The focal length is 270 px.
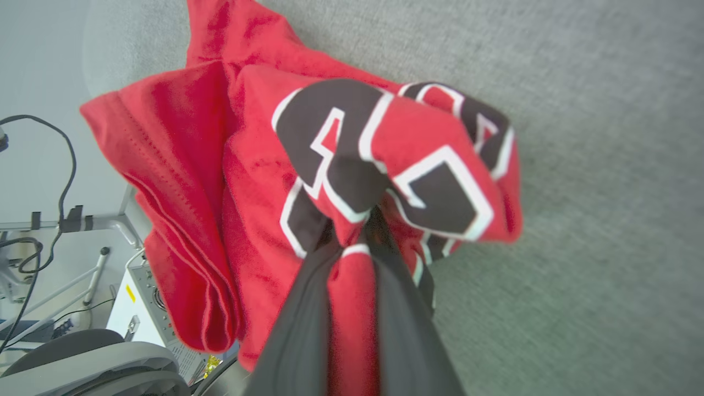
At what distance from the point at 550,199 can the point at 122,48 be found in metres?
0.406

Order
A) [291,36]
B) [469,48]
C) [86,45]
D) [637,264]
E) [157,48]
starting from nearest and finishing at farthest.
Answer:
[637,264] → [469,48] → [291,36] → [157,48] → [86,45]

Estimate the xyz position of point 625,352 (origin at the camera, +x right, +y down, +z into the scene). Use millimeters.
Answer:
(91, 52, 83)

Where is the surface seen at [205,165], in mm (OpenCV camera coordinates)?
(-68, -14, 125)

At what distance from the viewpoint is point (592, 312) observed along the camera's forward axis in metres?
0.087

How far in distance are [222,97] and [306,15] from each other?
0.065m

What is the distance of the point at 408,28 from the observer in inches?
4.59

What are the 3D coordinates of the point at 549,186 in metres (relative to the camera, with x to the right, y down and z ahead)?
(0.069, -0.003, 0.091)

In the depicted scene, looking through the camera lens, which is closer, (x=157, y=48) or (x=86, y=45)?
(x=157, y=48)

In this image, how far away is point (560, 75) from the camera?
0.293 feet

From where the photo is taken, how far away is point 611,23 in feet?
0.269

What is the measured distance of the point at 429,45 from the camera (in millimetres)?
112

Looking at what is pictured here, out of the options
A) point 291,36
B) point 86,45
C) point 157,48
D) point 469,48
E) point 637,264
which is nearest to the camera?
point 637,264

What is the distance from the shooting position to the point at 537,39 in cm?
9.3

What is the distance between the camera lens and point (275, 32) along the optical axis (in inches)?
5.18

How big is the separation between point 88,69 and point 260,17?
0.398 metres

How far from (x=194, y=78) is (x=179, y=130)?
0.089ft

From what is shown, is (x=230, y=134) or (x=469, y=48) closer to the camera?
(x=469, y=48)

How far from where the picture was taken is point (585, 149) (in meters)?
0.086

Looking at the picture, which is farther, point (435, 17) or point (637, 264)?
point (435, 17)

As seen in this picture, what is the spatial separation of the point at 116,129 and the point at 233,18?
80mm

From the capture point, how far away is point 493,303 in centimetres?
10.3
